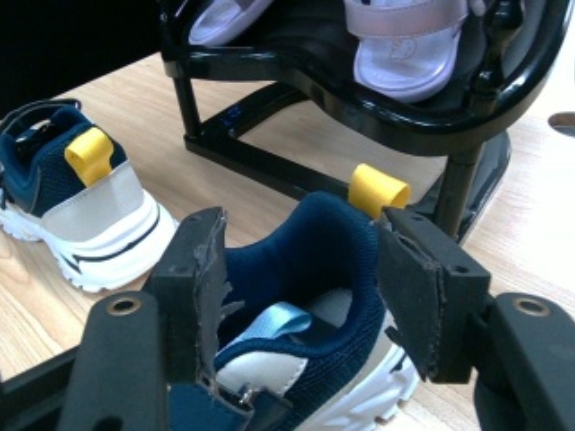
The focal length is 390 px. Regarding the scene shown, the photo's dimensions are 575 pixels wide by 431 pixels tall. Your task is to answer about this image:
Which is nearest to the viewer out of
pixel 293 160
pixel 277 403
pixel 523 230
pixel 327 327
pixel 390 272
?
pixel 390 272

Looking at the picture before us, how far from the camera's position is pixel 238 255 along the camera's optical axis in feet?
0.568

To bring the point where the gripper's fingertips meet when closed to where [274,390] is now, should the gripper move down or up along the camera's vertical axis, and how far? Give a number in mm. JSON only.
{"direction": "down", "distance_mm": 49}

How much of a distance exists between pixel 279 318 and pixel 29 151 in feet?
0.651

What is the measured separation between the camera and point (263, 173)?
1.088 feet

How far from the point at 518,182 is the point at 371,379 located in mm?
228

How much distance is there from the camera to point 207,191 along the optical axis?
1.101 ft

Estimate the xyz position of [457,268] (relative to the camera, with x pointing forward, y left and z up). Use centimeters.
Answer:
(7.4, -3.1, -1.0)

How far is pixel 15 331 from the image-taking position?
243 millimetres

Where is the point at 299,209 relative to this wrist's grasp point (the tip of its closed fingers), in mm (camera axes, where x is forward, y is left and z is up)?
(58, -2, 11)

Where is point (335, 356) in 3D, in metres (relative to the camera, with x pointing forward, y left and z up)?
(0.139, -0.017, -0.050)

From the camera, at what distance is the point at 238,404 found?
0.113 meters

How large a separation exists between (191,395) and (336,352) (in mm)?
53

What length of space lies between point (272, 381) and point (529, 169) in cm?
30.1

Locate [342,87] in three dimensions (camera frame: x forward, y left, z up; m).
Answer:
(0.224, -0.031, 0.073)

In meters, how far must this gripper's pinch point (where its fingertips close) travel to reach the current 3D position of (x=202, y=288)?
0.042

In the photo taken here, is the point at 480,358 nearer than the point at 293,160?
Yes

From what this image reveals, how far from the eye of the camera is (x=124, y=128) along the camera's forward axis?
1.402 ft

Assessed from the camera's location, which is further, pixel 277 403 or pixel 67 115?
pixel 67 115

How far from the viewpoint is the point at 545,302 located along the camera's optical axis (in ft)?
0.225

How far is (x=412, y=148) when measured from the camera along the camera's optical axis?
0.209 m

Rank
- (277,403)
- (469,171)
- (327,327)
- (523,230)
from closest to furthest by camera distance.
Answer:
(277,403) → (327,327) → (469,171) → (523,230)

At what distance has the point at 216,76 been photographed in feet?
0.919

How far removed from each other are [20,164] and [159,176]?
12.7 centimetres

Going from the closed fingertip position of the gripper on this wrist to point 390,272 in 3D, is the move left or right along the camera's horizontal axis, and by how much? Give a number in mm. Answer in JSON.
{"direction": "right", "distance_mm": 21}

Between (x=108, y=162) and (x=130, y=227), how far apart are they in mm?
46
